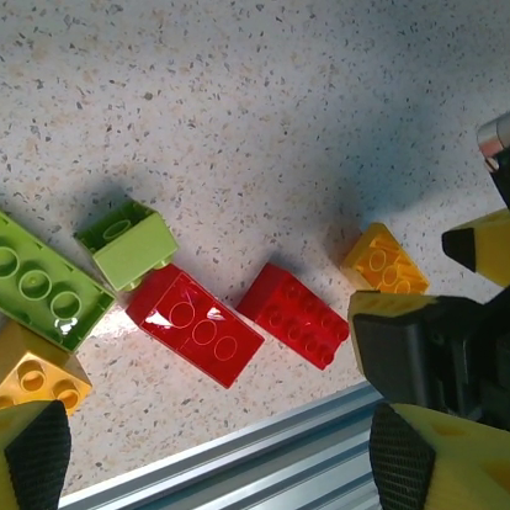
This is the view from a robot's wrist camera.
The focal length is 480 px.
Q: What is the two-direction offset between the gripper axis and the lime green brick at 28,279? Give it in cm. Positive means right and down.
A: -7.8, 2.6
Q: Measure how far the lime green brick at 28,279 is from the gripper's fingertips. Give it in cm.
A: 12.9
